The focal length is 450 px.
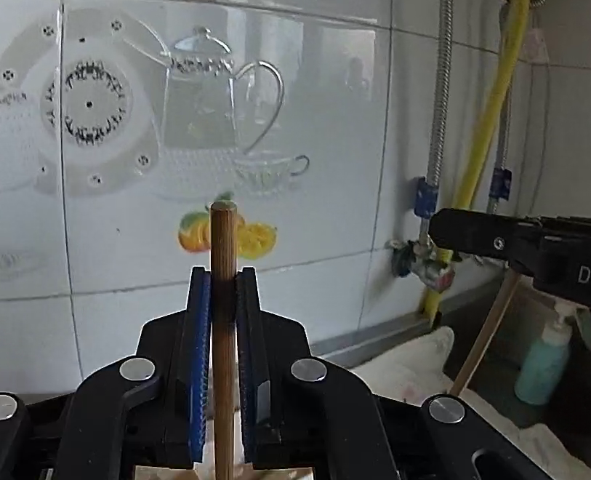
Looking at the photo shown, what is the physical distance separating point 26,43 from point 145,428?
313 millimetres

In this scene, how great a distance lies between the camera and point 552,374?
55.8 centimetres

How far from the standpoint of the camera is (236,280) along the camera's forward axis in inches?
4.70

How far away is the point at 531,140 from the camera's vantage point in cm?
63.8

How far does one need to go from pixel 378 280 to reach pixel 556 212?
32.6cm

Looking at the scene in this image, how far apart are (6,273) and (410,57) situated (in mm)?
463

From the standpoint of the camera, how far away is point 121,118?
0.327 metres

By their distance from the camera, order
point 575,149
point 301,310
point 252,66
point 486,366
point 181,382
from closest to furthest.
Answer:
1. point 181,382
2. point 252,66
3. point 301,310
4. point 575,149
5. point 486,366

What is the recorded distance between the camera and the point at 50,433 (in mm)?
67

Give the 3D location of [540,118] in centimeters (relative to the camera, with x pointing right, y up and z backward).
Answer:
(39.5, 17.2, -61.5)

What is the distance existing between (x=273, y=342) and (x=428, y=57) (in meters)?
0.477

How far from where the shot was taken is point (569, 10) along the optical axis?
519mm

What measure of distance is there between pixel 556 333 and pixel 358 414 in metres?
0.620

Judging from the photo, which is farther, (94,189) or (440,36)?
(440,36)

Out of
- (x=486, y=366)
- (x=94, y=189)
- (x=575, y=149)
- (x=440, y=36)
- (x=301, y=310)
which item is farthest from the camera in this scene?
(x=486, y=366)

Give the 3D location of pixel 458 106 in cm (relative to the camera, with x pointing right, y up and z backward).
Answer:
(21.4, 16.2, -53.2)

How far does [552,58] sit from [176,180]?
0.587 m

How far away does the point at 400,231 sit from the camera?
54.2 centimetres

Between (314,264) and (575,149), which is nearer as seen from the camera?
(314,264)

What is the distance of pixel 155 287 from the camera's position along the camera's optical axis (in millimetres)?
394

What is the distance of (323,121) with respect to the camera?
16.86 inches

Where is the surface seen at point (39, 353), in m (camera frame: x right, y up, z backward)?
(-0.228, -0.114, -0.355)

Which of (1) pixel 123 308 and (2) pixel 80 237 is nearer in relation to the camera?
(2) pixel 80 237
